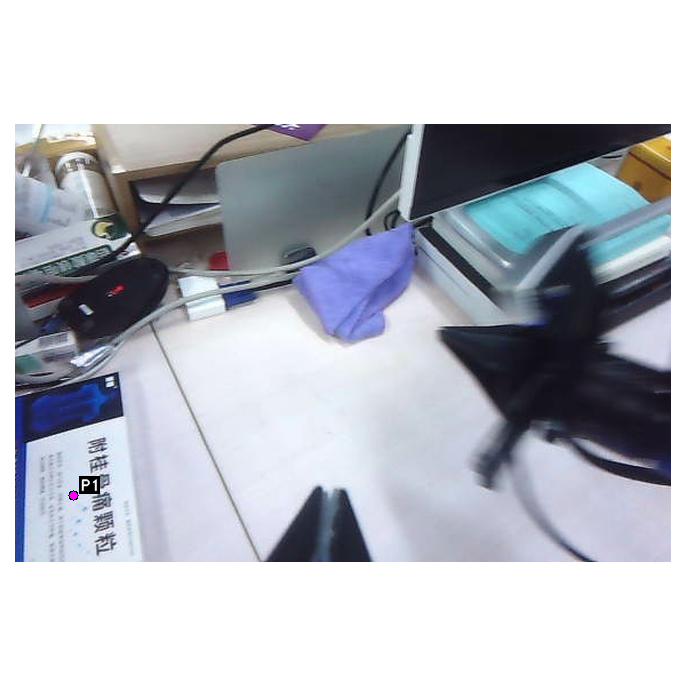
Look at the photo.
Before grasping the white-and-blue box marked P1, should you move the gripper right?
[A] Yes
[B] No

[B] No

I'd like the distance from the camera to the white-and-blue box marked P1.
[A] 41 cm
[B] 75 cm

[A] 41 cm

